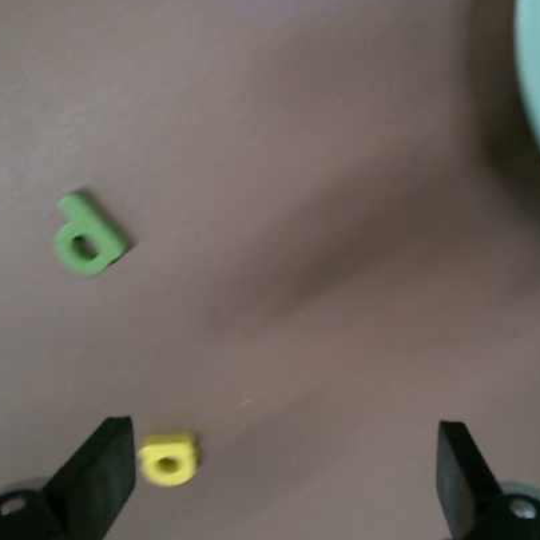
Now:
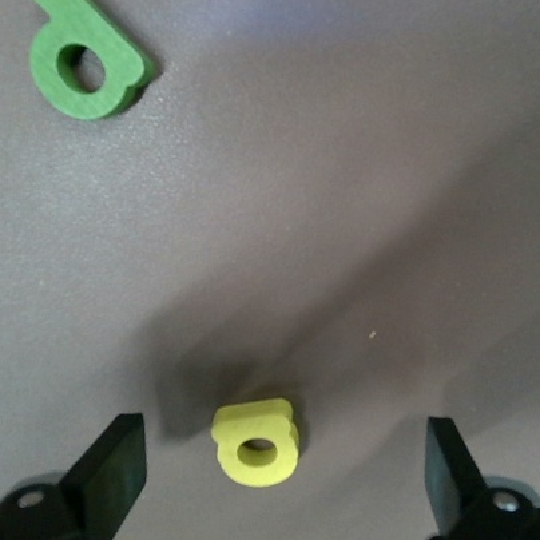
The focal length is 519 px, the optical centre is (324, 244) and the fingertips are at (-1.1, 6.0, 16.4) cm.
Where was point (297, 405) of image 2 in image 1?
[198, 437]
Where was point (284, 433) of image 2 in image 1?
[186, 455]
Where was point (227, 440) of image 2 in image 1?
[150, 457]
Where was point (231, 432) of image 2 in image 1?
[154, 452]
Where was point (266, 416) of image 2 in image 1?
[177, 443]
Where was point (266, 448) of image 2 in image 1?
[175, 462]
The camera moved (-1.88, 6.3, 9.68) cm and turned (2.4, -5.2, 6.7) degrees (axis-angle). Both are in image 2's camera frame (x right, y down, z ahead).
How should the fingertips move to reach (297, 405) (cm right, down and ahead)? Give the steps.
Match in image 1: (198, 437)
Lens distortion: small
Corrected for the turn = (198, 437) rotated by (-2.4, 5.2, -6.7) degrees = (270, 470)
Shift in y = 470 - 405 = 65 px
Pixels from centre = 470 - 244 = 226 px
Depth = (focal length · move down - pixels from centre · move ahead) / shift = (519 · 6.3 - 226 · 9.68) / 65 = (3269.7 - 2187.68) / 65 = 1082.02 / 65 = 16.6 cm
Right of the camera = (x - centre x) · depth / focal length = (297 - 324) · 16.6 / 519 = -0.9 cm
Down from the camera = (y - centre y) · depth / focal length = (405 - 244) · 16.6 / 519 = 5.1 cm
From the fingertips = (right, down, depth) - fingertips = (-0.9, 5.1, 16.6) - (-1.1, 6.0, 16.4) = (0.2, -0.9, 0.2) cm
If I closed now, would that point be between the fingertips? yes
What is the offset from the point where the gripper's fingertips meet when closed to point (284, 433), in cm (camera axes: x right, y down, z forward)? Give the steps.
Match in image 1: (186, 455)
Lens distortion: small
Corrected for the turn = (186, 455) rotated by (-2.4, 5.2, -6.7) degrees = (260, 489)
Shift in y = 489 - 433 = 56 px
Pixels from centre = 489 - 244 = 245 px
Depth = (focal length · move down - pixels from centre · move ahead) / shift = (519 · 6.3 - 245 · 9.68) / 56 = (3269.7 - 2371.6) / 56 = 898.1 / 56 = 16.0 cm
Right of the camera = (x - centre x) · depth / focal length = (284 - 324) · 16.0 / 519 = -1.2 cm
Down from the camera = (y - centre y) · depth / focal length = (433 - 244) · 16.0 / 519 = 5.8 cm
From the fingertips = (right, down, depth) - fingertips = (-1.2, 5.8, 16.0) - (-1.1, 6.0, 16.4) = (-0.1, -0.2, -0.4) cm
If I closed now, would that point be between the fingertips? yes
